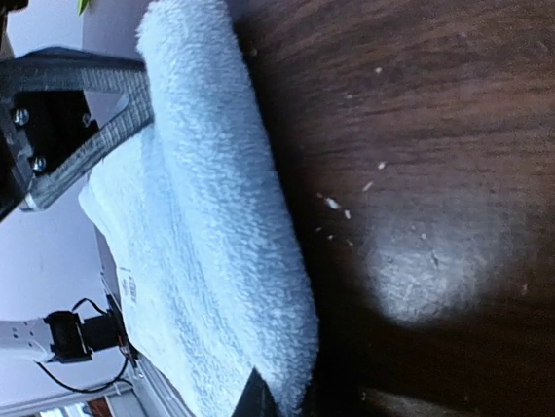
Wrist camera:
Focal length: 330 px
[request] What's the z-distance of the surface at [45, 282] from the camera in meters?
[reply] 0.612 m
[request] So how far away from us is the surface at [31, 195] in this picture in meters?
[reply] 0.113 m
[request] Of the surface at [365, 373] and the surface at [518, 336], which has the smaller depth?
[reply] the surface at [518, 336]
[request] How far does the surface at [372, 74] lie from the point of view of this shot in meters?
[reply] 0.061 m
